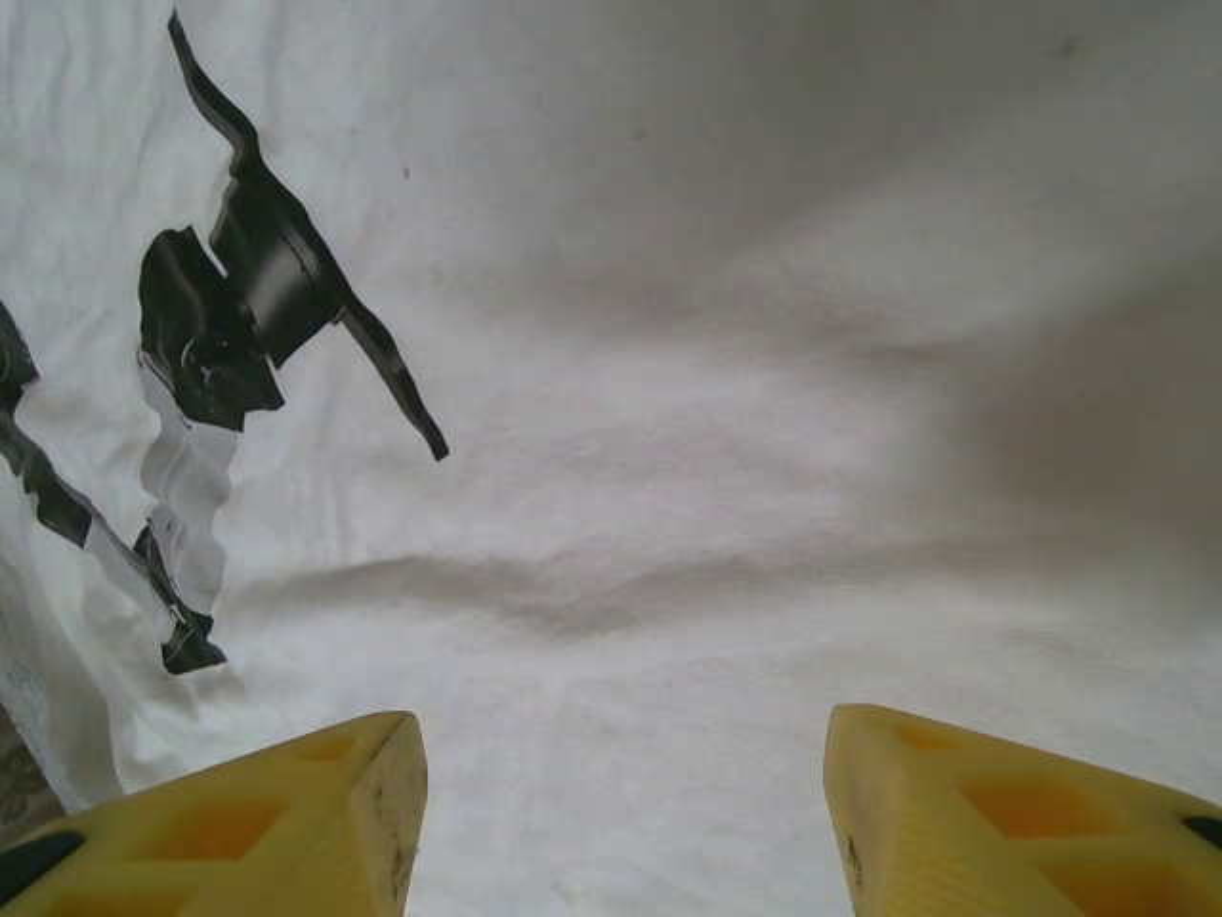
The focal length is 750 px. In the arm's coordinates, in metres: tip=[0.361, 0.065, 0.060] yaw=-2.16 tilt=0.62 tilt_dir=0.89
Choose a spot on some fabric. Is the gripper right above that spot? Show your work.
Fabric: pixel (804, 319)
Spot straight below the gripper: (784, 573)
Offset right in the picture ~ 0.000 m
Offset up in the picture ~ 0.045 m
Picture right, in the arm's axes = (cos(yaw), sin(yaw)) = (cos(-2.16), sin(-2.16)) = (-0.556, -0.831)
Picture up, in the arm's axes = (-sin(yaw), cos(yaw)) = (0.831, -0.556)
Move = offset right * picture right + offset up * picture up = 0.000 * (-0.556, -0.831) + 0.045 * (0.831, -0.556) = (0.037, -0.025) m
Target = tip + move = (0.361, 0.065) + (0.037, -0.025) = (0.398, 0.040) m
Distance to move = sqrt(0.037**2 + (-0.025)**2) = 0.045 m
Lined up (within 0.02 m)? 0.045 >= 0.02, so no
